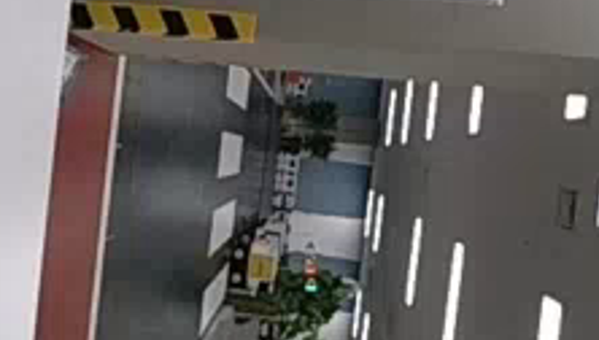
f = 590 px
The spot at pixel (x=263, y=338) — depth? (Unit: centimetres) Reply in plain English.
I'd say 1063cm.
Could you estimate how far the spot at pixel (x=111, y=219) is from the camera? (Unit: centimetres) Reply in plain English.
319cm, roughly.
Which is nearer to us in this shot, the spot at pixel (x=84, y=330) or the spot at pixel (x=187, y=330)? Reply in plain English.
The spot at pixel (x=84, y=330) is the nearer one.
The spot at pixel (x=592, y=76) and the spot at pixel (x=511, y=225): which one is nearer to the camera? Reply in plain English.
The nearer one is the spot at pixel (x=592, y=76).
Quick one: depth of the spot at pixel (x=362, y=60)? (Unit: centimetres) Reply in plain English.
Roughly 247cm.
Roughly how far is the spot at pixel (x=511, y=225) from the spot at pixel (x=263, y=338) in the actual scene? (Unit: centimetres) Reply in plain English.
Looks like 646cm.
